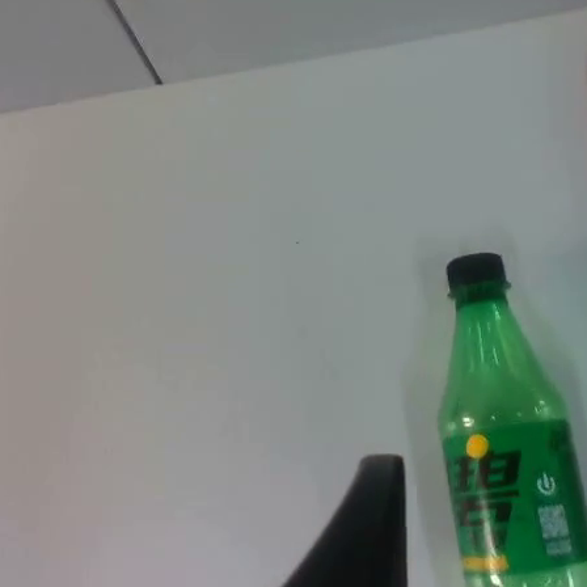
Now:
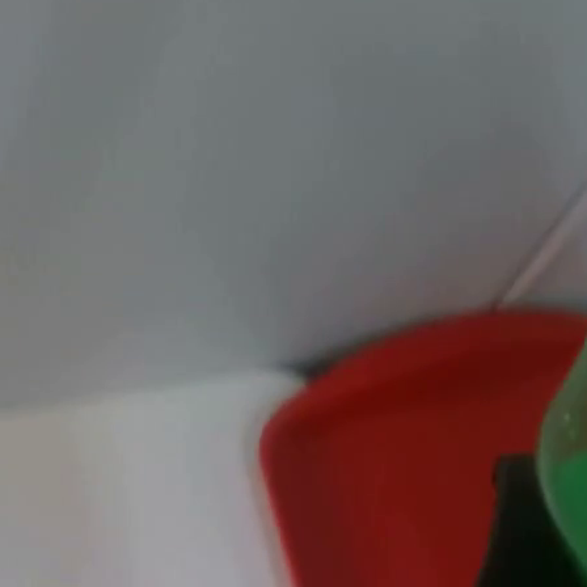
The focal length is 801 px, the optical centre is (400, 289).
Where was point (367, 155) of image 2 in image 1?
out of view
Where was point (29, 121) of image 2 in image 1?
out of view
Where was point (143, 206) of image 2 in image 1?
out of view
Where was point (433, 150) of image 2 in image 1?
out of view
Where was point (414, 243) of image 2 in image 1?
out of view
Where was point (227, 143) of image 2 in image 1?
out of view
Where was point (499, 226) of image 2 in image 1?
out of view
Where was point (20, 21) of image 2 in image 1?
out of view
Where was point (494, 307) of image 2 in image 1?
out of view
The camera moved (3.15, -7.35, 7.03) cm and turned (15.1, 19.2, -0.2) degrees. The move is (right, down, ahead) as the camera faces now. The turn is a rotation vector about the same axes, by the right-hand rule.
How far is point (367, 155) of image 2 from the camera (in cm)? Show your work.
In image 1: out of view, so can't triangulate
Estimated depth ≈ 30.0 cm
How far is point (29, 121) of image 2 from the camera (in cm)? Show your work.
In image 1: out of view, so can't triangulate
Estimated depth ≈ 23.4 cm
